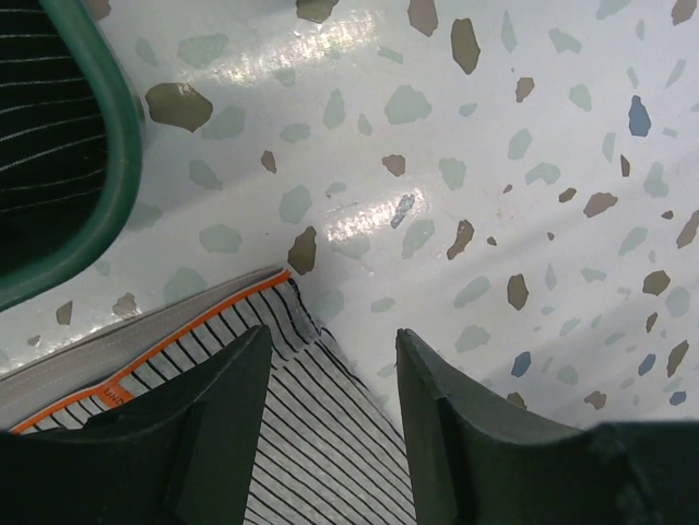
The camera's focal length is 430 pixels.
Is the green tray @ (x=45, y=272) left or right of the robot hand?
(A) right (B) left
B
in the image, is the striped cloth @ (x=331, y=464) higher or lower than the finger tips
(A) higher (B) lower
B
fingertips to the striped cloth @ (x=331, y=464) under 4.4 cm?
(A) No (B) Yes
A
